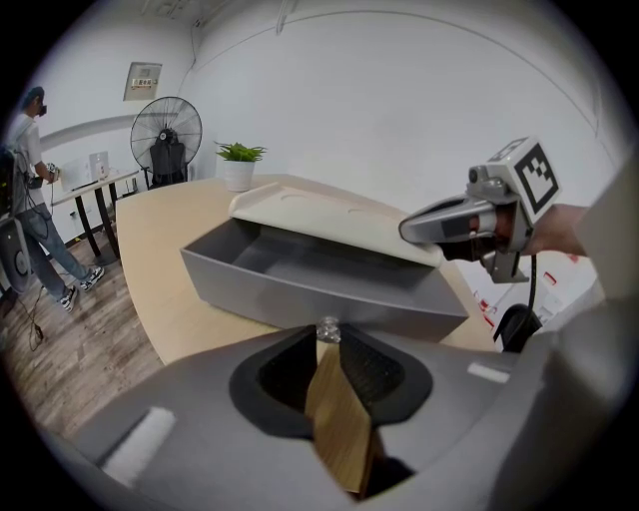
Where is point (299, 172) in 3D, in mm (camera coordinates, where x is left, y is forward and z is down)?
(160, 999, -590)

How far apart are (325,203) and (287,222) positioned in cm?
10.8

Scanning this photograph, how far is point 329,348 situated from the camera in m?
0.121

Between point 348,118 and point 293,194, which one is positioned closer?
point 293,194

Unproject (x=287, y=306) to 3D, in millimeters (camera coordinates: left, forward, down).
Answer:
(26, 108, 40)

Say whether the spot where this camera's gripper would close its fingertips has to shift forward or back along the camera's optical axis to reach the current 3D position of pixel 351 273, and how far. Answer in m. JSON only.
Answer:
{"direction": "forward", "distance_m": 0.088}

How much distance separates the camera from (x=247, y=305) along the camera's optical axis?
0.113 m

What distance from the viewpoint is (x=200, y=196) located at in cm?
35.5

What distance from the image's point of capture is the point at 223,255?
0.139 metres

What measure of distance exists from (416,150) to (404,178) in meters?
0.172

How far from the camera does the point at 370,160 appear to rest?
30.55 inches

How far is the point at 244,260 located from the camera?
17.1 centimetres

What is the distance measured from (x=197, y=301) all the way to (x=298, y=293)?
11.3cm

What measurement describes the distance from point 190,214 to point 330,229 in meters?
0.321

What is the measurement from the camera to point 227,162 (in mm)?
375

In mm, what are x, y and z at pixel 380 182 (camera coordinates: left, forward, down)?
(-353, 810, -427)

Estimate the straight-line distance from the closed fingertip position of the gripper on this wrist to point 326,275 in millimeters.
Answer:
81

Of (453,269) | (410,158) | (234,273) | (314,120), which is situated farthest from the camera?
(314,120)

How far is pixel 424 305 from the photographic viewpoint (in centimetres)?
14.8

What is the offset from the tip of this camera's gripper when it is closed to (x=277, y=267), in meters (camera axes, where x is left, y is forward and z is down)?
(0.062, 0.068, -0.036)

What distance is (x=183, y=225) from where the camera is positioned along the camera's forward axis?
0.730 ft

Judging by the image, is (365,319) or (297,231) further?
(297,231)

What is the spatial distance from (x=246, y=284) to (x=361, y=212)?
7.98 inches

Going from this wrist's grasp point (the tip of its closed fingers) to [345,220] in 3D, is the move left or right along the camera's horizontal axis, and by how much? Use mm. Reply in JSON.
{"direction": "right", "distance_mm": 23}

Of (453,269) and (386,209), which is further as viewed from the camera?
(386,209)

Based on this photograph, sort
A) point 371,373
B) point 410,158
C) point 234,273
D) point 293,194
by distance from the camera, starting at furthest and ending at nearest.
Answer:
point 410,158 > point 293,194 > point 234,273 > point 371,373

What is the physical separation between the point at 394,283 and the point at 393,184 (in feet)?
2.659
